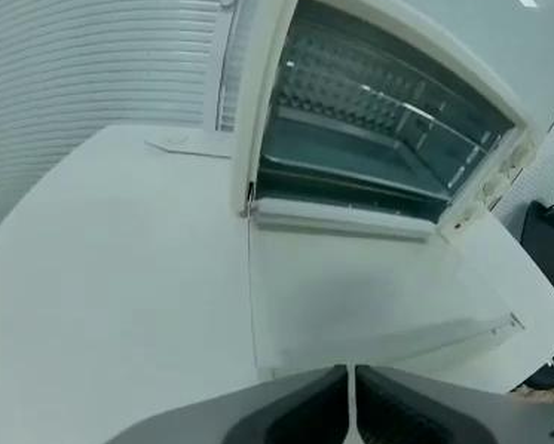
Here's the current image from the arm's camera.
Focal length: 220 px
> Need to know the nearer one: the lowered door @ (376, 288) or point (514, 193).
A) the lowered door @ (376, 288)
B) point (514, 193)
A
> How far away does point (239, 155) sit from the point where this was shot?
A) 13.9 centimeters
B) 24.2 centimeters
B
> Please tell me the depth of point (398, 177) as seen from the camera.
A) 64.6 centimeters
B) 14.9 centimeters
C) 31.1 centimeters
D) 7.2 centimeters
C
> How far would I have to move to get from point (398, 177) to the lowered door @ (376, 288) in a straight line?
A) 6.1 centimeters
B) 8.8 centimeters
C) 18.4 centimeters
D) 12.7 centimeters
C
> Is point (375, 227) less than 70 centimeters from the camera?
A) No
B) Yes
B
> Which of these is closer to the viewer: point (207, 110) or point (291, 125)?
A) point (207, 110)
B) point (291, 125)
B
